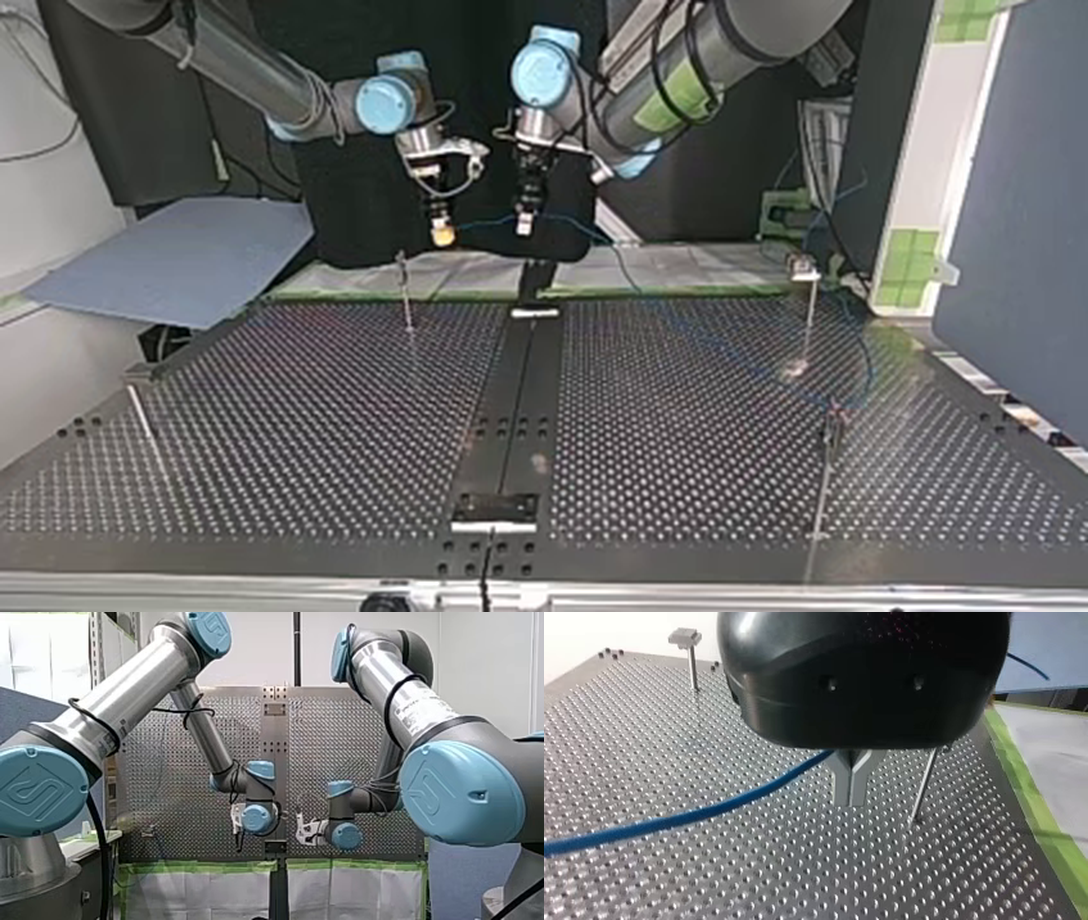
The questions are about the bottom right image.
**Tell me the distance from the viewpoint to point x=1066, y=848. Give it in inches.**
19.1 inches

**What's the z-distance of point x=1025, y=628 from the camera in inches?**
40.9 inches

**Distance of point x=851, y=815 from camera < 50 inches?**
yes

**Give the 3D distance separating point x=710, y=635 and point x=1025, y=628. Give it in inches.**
37.0 inches

